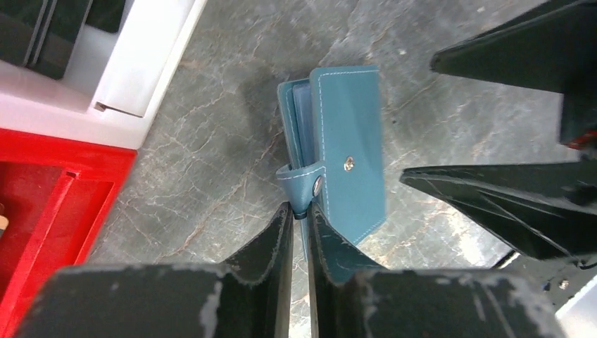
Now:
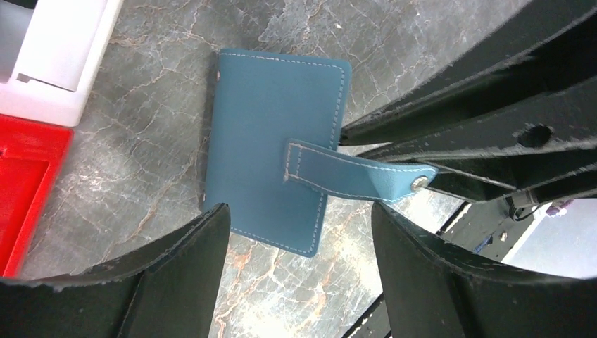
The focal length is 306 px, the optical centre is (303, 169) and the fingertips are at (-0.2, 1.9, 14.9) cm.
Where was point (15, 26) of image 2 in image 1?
[99, 49]
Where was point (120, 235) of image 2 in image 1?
[167, 248]
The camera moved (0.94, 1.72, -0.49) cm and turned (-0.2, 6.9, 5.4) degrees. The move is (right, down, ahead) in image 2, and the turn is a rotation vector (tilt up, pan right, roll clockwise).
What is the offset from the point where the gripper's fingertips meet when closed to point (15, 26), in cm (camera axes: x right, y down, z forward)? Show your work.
Same point in image 1: (99, 49)
Lens distortion: small
Without the rotation = (99, 49) rotated by (0.2, -6.9, -5.4) degrees = (28, 59)
Shift in y = 59 - 26 = 33 px
Pixels from centre = 59 - 169 = -110 px
Depth = (focal length × move down - pixels from centre × move ahead) / shift = (306 × 1.72 - (-110) × (-0.49)) / 33 = (526.32 - 53.9) / 33 = 472.42 / 33 = 14.3 cm
Right of the camera ≈ -13.6 cm
Down from the camera ≈ -6.8 cm
Offset = (right, down, depth) - fingertips = (-13.6, -6.8, 14.3) - (-0.2, 1.9, 14.9) = (-13.4, -8.7, -0.6) cm
Between the fingers? no
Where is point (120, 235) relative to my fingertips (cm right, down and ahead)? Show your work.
Same point in image 1: (167, 248)
Lens distortion: small
Without the rotation = (167, 248) rotated by (0.2, -6.9, -5.4) degrees = (129, 267)
Shift in y = 267 - 235 = 32 px
Pixels from centre = 267 - 169 = 98 px
Depth = (focal length × move down - pixels from centre × move ahead) / shift = (306 × 1.72 - 98 × (-0.49)) / 32 = (526.32 - (-48.02)) / 32 = 574.34 / 32 = 17.9 cm
Right of the camera ≈ -10.9 cm
Down from the camera ≈ 3.9 cm
Offset = (right, down, depth) - fingertips = (-10.9, 3.9, 17.9) - (-0.2, 1.9, 14.9) = (-10.7, 2.0, 3.0) cm
Between the fingers? no
